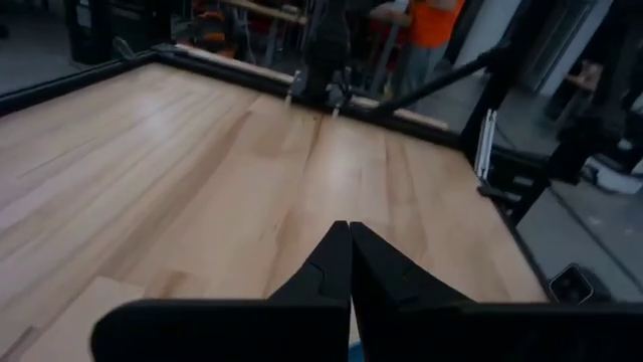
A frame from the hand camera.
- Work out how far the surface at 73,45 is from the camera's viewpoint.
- Around 279.9 centimetres.
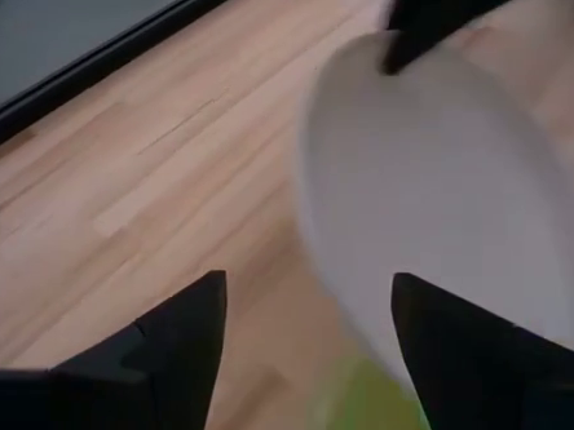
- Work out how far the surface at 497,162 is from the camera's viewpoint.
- Around 22.3 centimetres.
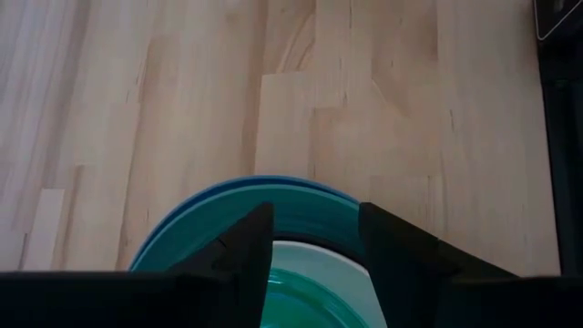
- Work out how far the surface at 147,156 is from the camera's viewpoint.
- Around 28.6 centimetres.
